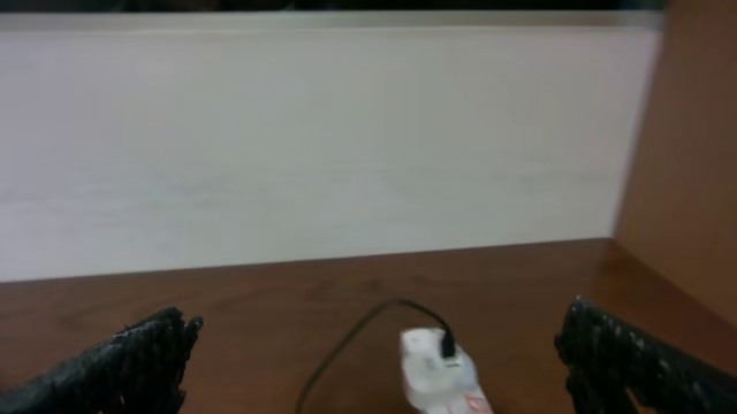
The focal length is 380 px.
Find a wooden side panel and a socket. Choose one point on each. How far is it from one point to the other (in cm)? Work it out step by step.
Wooden side panel: at (692, 137), depth ≈ 52.2 cm
Socket: at (438, 374), depth ≈ 36.0 cm
Offset across the image ≈ 47.0 cm
Depth offset = 52.2 − 36.0 = 16.2 cm
Total distance = √(offset across the image² + depth offset²) = √(47.0² + 16.2²) = 49.7 cm
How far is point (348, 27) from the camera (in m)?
0.50
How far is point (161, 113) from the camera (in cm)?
51.0
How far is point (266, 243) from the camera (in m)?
0.61
